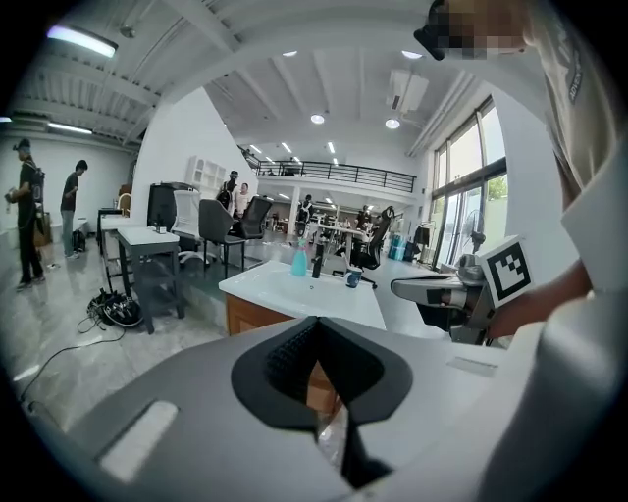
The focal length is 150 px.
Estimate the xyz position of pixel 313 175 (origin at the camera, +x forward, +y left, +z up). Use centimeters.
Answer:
(621.7, 10.9, 332.1)

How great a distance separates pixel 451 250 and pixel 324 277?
412.1 centimetres

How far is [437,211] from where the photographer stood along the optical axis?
3957 mm

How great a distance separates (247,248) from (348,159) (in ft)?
17.980

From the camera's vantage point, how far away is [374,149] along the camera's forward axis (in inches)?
210.60

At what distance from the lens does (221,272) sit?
5.129ft

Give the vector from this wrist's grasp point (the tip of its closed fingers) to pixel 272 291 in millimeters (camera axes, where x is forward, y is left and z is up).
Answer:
(424, 172, -107)

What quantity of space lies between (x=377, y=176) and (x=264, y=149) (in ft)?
19.770

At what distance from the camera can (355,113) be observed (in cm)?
467.6

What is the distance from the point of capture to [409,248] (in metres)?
4.842

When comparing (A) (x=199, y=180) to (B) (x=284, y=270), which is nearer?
(B) (x=284, y=270)

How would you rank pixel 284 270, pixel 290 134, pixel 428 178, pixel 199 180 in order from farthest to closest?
pixel 290 134
pixel 428 178
pixel 199 180
pixel 284 270

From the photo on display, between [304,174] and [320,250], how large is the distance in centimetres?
643.0

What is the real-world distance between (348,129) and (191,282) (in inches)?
285.22

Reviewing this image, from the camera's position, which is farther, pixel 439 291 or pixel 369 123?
pixel 369 123

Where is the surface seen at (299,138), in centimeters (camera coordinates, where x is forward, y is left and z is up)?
(577.7, 73.1, 500.2)

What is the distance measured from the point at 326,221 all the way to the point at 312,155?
4.203m

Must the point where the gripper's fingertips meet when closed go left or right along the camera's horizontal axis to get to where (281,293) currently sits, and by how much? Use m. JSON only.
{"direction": "left", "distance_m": 0.138}

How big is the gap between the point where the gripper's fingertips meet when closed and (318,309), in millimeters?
399

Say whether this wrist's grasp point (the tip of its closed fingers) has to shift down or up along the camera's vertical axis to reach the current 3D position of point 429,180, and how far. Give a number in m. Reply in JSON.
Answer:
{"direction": "up", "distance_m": 2.452}

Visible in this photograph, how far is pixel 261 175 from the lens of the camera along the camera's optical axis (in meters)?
6.053

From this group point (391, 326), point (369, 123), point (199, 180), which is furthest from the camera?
point (369, 123)

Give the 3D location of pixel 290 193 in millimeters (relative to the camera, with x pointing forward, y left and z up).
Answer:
(6511, 1146, 2553)

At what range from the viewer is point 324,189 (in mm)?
5833

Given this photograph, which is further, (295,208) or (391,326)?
(295,208)

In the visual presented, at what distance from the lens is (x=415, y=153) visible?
4748mm

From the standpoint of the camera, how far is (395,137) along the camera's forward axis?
4894mm
